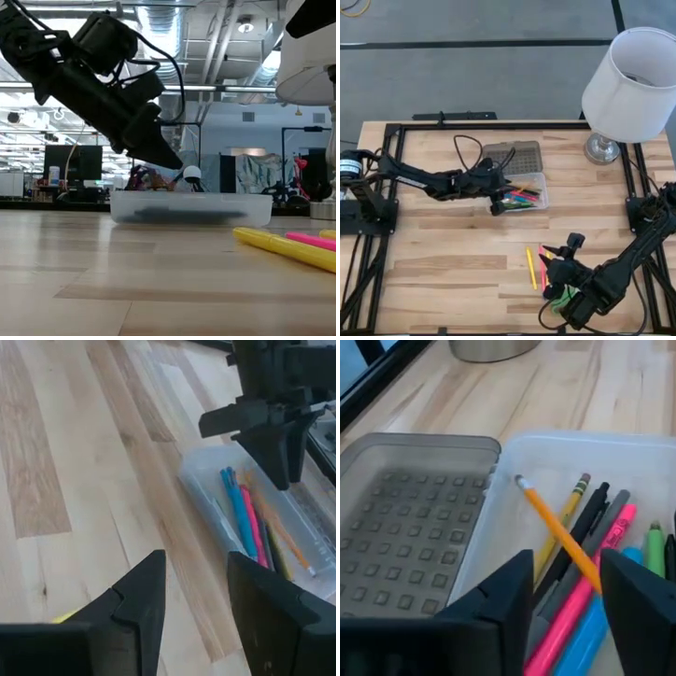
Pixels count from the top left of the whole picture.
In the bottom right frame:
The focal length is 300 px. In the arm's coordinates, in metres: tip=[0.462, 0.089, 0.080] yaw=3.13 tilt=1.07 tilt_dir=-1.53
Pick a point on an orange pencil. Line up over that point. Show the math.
Orange pencil: at (558, 532)
Spot straight below the gripper: (573, 627)
Gap right in the image ≈ -0.006 m
Gap up in the image ≈ 0.059 m
Image right, in the arm's axes = (cos(yaw), sin(yaw)) = (cos(3.13), sin(3.13)) = (-1.000, 0.012)
Image up, in the arm's axes = (-sin(yaw), cos(yaw)) = (-0.012, -1.000)
Move = gap right * image right + gap up * image up = -0.006 * (-1.000, 0.012) + 0.059 * (-0.012, -1.000) = (0.005, -0.059) m
Target = tip + move = (0.462, 0.089) + (0.005, -0.059) = (0.467, 0.030) m
Distance to move = sqrt(0.005^2 + (-0.059)^2) = 0.059 m
Lined up before the move (within 0.02 m)? 0.059 >= 0.02, so no
